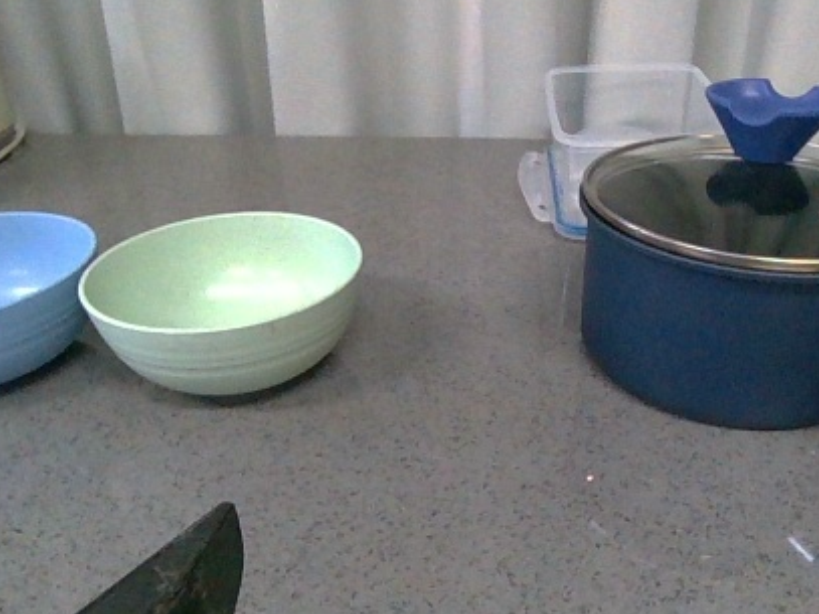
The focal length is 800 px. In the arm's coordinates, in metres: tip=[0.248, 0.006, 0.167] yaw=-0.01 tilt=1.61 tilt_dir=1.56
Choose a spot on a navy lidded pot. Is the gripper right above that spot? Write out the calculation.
Navy lidded pot: at (743, 307)
Spot straight below the gripper: below the picture
Gap right in the picture: about 0.095 m
Gap up in the picture: about 0.226 m
Picture right, in the arm's axes = (cos(yaw), sin(yaw)) = (cos(-0.01), sin(-0.01)) = (1.000, -0.010)
Picture up, in the arm's axes = (-sin(yaw), cos(yaw)) = (0.010, 1.000)
Move = gap right * picture right + gap up * picture up = 0.095 * (1.000, -0.010) + 0.226 * (0.010, 1.000) = (0.097, 0.225) m
New position = tip + move = (0.248, 0.006) + (0.097, 0.225) = (0.345, 0.231) m
Length of the move = sqrt(0.097^2 + 0.225^2) = 0.245 m
Lined up (within 0.02 m)? 0.245 >= 0.02, so no
